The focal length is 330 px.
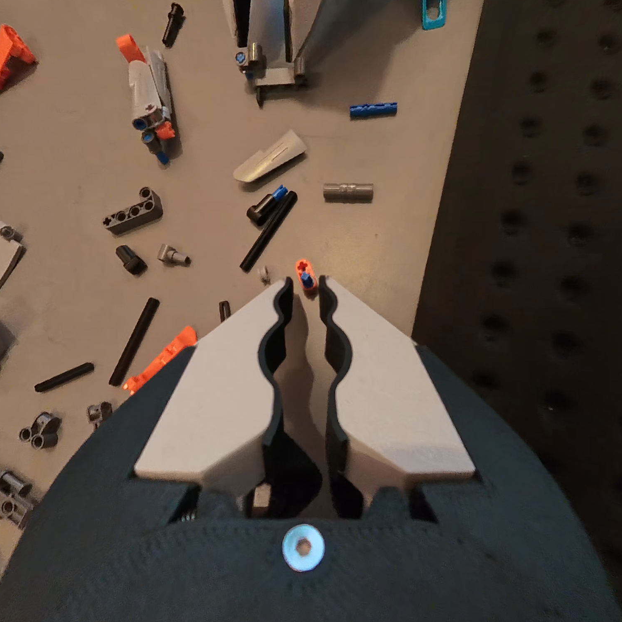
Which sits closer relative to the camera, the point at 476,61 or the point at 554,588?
the point at 554,588

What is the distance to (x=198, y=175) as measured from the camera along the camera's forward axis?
0.185 meters

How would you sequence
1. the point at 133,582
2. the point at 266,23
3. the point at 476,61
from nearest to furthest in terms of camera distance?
the point at 133,582, the point at 476,61, the point at 266,23

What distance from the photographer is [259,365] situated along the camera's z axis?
87mm

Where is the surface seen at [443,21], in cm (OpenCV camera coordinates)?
(6.9, -15.2, 17.8)

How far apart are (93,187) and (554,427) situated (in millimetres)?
251

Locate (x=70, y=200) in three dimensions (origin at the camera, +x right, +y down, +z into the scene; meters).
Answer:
(-0.141, -0.064, 0.194)

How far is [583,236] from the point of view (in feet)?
0.419

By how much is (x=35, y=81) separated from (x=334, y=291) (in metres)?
0.257

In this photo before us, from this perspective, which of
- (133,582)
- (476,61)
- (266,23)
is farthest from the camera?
(266,23)

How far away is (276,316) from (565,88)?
15.3cm

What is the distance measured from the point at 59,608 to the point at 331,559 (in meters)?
0.036

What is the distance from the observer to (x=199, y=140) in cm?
18.9

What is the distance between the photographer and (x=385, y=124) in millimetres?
174

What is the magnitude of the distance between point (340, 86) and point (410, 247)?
0.328 ft

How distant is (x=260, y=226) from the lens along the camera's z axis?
0.171m

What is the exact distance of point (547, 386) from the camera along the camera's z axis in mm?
119

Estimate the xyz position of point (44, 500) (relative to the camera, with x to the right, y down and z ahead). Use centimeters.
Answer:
(-4.7, 3.3, 5.7)

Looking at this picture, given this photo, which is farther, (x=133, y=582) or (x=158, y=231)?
(x=158, y=231)

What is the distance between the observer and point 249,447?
67 mm

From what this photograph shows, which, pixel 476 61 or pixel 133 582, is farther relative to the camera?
pixel 476 61

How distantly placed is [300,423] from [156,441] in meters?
0.089

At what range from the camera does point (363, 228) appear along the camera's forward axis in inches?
6.46
